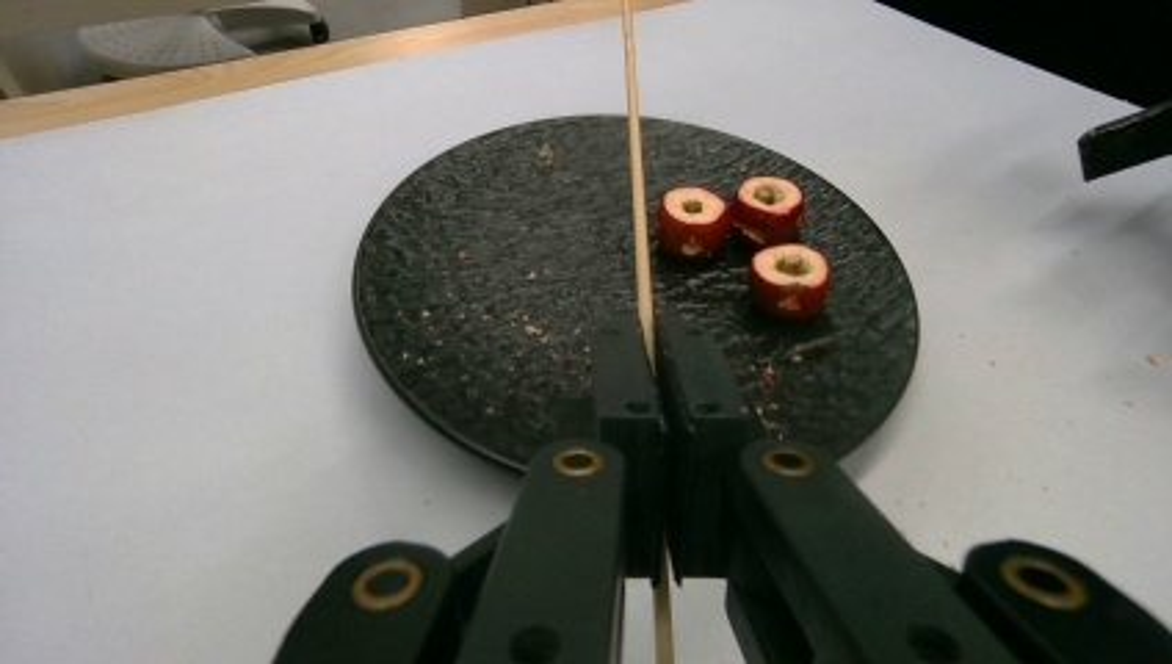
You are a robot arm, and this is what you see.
If this image were split down the middle into two tiles, which tile would hold the fruit at (791, 269), right or left?
=> right
Would taping a card over the right half of the image leave the fruit at (791, 269) mostly uncovered?
=> no
